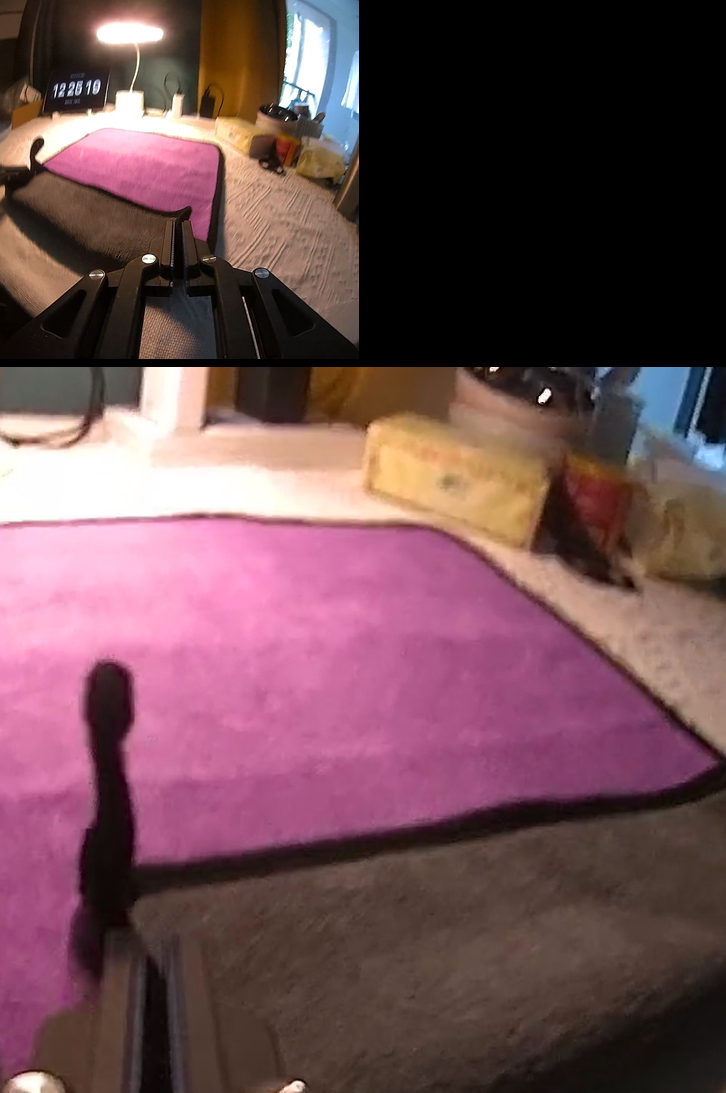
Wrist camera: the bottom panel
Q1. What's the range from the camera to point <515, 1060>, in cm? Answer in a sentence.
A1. In this image, the depth of point <515, 1060> is roughly 13.7 cm.

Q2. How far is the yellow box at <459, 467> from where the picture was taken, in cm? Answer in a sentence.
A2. The distance between the lens and the yellow box at <459, 467> is 44.3 cm.

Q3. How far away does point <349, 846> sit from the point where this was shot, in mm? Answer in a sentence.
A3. The distance between the lens and point <349, 846> is 182 mm.

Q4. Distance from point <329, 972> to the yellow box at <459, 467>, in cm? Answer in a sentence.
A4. As the crow flies, the yellow box at <459, 467> to point <329, 972> is 37.7 cm.

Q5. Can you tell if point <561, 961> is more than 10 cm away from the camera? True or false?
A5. true

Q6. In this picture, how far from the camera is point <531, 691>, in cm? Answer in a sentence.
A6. In this image, the depth of point <531, 691> is roughly 28.9 cm.

